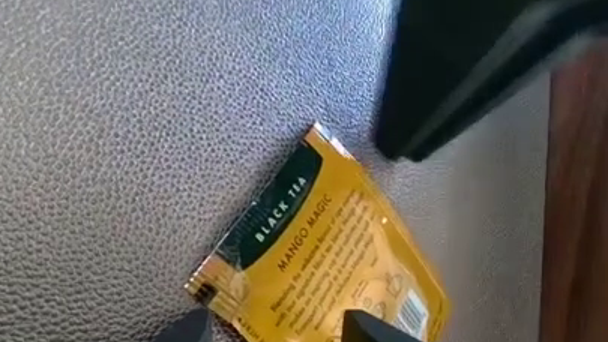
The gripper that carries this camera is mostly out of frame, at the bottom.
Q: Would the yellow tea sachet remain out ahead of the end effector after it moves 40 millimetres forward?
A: Nope.
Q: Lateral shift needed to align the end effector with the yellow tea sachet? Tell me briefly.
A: For the yellow tea sachet: 9 millimetres to the right.
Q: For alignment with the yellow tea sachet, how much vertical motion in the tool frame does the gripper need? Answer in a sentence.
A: Move 9 millimetres up.
